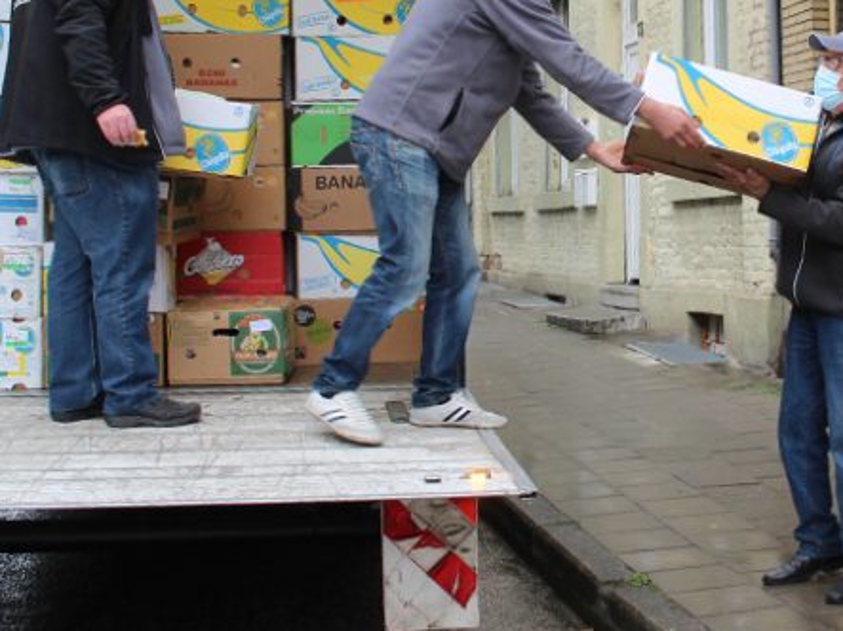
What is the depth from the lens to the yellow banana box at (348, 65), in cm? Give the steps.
Edge pixels: (294, 47), (391, 47)
Physical span parallel to the image plane: about 37.3 cm
Span in the image = 391 - 294 = 97 px
Focal length: about 1530 px
Distance = focal length * physical span / span in the image = 1530 * 37.3 / 97 = 588.3 cm
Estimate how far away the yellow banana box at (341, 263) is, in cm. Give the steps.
Edge pixels: (295, 255), (378, 255)
Physical span parallel to the image plane: about 31.7 cm
Span in the image = 378 - 295 = 83 px
Distance = focal length * physical span / span in the image = 1530 * 31.7 / 83 = 584.3 cm
